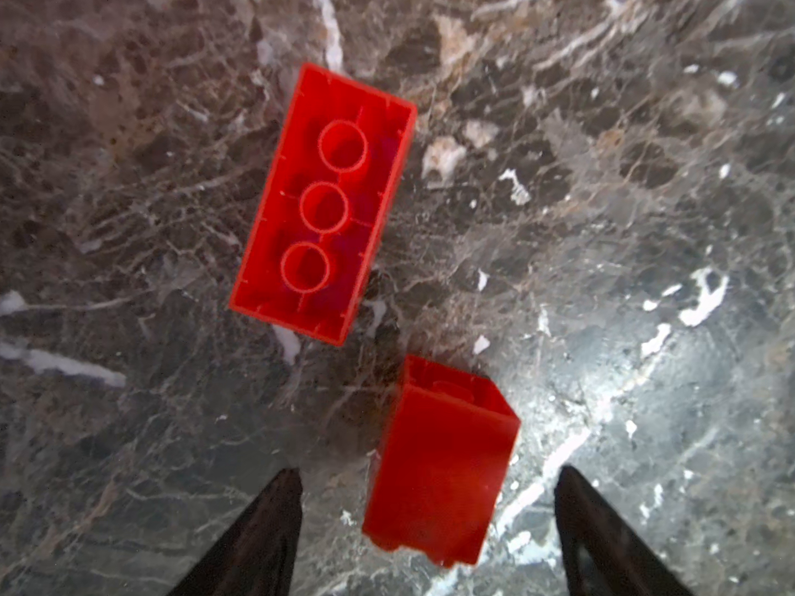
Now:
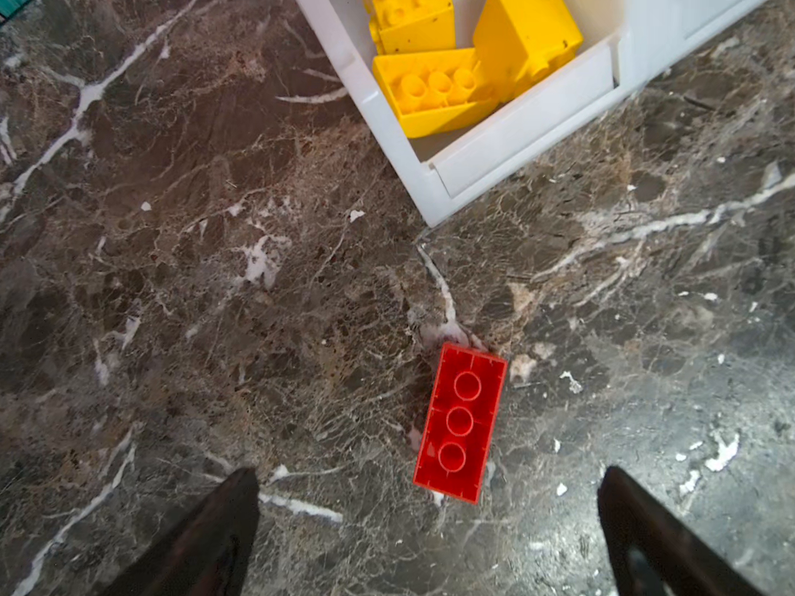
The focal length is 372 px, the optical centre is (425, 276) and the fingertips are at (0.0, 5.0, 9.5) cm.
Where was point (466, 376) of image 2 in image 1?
[341, 128]
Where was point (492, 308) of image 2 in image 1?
[404, 54]
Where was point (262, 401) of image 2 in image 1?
out of view
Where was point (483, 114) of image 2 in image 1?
out of view
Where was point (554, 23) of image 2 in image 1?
out of view
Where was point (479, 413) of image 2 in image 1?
[360, 201]
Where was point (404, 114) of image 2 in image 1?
out of view
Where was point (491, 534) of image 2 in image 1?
[370, 407]
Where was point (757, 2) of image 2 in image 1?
out of view
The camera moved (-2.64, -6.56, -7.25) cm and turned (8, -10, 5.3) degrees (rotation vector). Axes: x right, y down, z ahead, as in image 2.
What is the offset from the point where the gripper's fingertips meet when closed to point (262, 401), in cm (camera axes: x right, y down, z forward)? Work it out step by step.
In image 1: out of view, so can't triangulate
Estimated depth: about 21.3 cm
Right of the camera: about -9.3 cm
Down from the camera: about 6.7 cm
Offset = (right, down, depth) - fingertips = (-9.3, 6.7, 21.3) - (0.0, 5.0, 9.5) = (-9.3, 1.7, 11.8) cm
Is that point where the fingertips would close? no
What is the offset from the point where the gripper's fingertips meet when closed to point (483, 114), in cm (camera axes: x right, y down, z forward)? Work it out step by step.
In image 1: out of view, so can't triangulate
Estimated depth: about 20.0 cm
Right of the camera: about 3.1 cm
Down from the camera: about -8.2 cm
Offset = (right, down, depth) - fingertips = (3.1, -8.2, 20.0) - (0.0, 5.0, 9.5) = (3.1, -13.2, 10.5) cm
Is that point where the fingertips would close? no
